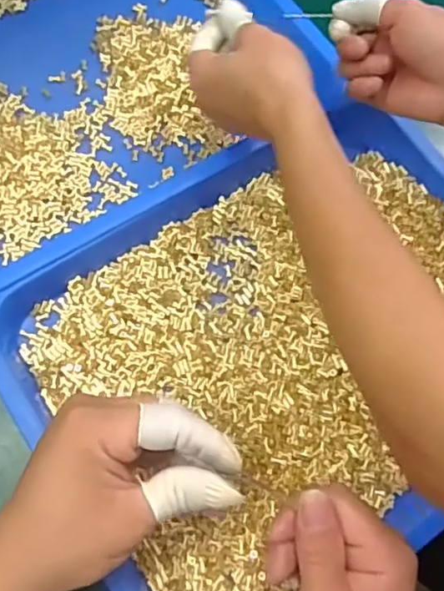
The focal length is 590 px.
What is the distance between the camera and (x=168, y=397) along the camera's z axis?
42.7cm

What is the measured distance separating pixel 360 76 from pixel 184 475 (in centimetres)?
30.8

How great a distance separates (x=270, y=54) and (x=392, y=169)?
6.98 inches

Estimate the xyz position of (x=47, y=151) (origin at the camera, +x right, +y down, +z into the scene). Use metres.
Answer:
(-0.143, -0.118, 0.469)

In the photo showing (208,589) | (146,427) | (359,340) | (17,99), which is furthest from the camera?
(17,99)

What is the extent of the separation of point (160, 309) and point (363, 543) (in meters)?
0.209

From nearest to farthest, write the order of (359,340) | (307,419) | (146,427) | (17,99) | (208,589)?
(146,427)
(359,340)
(208,589)
(307,419)
(17,99)

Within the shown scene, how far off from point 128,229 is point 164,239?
0.100ft

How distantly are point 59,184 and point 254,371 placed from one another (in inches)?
8.35

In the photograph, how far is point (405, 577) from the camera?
1.042ft

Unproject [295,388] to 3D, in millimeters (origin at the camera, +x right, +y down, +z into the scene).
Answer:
(52, 67, 437)

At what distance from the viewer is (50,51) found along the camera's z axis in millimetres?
500

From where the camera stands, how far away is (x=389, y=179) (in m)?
0.496

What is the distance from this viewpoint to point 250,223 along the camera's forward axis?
0.477 m

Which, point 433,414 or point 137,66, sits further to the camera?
point 137,66

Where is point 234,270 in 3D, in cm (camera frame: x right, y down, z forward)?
(0.9, -2.0, 46.5)

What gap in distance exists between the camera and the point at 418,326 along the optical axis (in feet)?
1.010

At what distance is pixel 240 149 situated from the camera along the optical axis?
0.470 metres

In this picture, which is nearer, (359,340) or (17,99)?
(359,340)

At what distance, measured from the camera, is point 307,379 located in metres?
0.442

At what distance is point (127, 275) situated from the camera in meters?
0.448

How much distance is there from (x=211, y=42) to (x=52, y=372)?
0.265m

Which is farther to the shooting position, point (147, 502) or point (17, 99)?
point (17, 99)
